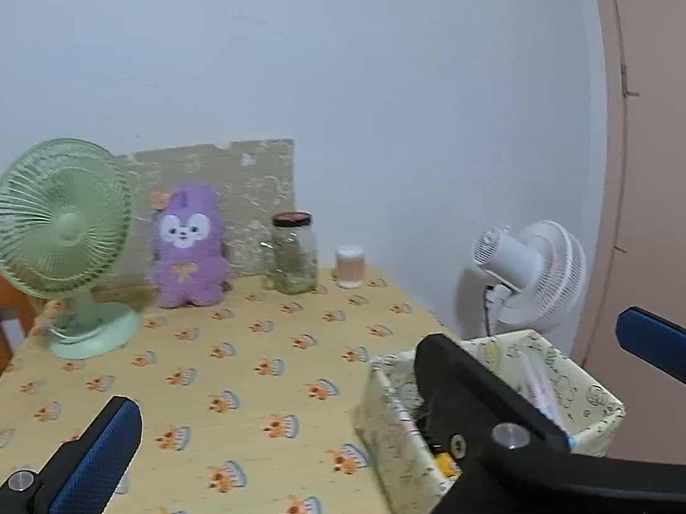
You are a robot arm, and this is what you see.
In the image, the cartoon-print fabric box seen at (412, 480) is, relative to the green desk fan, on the right.
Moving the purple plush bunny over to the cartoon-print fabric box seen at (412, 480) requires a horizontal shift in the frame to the right.
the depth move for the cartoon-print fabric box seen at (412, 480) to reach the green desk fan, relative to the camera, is farther
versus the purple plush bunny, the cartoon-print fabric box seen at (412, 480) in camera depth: closer
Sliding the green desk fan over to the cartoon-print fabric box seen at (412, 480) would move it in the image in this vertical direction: down.
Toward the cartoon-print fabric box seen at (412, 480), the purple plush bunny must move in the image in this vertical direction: down.
